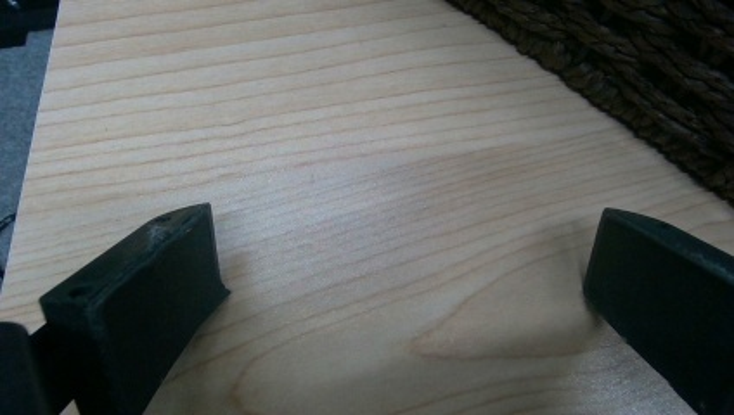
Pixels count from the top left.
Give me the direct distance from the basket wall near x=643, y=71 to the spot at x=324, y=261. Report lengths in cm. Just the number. 14.7
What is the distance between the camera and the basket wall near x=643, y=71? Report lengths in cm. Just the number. 14.9
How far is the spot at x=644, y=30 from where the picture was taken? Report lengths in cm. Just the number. 13.9
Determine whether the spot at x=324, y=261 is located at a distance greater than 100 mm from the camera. yes
